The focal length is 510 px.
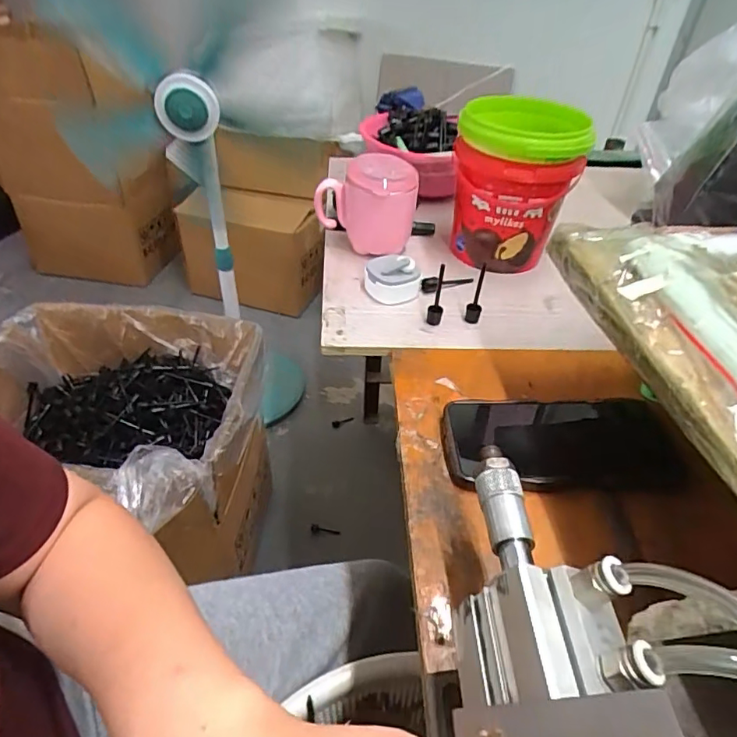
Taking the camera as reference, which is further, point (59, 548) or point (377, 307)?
point (377, 307)

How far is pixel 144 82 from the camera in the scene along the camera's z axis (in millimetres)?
869

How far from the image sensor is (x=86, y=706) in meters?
0.35

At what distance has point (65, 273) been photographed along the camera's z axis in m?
1.81

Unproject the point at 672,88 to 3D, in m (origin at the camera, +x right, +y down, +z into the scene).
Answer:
(0.384, -0.353, 0.649)

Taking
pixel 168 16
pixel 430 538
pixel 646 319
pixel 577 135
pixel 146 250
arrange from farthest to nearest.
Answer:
pixel 146 250 → pixel 168 16 → pixel 577 135 → pixel 430 538 → pixel 646 319

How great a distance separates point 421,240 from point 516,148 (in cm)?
18.1

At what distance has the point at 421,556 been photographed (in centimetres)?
32.0

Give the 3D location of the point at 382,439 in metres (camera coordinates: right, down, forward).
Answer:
(0.034, 0.180, 1.300)

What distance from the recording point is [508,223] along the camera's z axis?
535 mm

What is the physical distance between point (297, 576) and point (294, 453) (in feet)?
2.67

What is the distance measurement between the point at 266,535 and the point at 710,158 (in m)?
0.96

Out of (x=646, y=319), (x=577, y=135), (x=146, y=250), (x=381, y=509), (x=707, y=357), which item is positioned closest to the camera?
(x=707, y=357)

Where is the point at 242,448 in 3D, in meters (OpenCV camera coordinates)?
(-0.182, 0.116, 0.746)

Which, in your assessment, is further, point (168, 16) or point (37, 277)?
point (37, 277)

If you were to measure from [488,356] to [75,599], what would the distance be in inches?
14.02

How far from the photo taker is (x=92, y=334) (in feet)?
3.23

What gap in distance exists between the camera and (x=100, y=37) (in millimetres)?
854

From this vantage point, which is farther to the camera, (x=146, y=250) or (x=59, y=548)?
(x=146, y=250)

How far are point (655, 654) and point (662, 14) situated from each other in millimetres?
1740

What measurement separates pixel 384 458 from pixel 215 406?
48.4cm

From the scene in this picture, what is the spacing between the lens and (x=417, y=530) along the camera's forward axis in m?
0.33

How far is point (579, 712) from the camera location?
6.67 inches
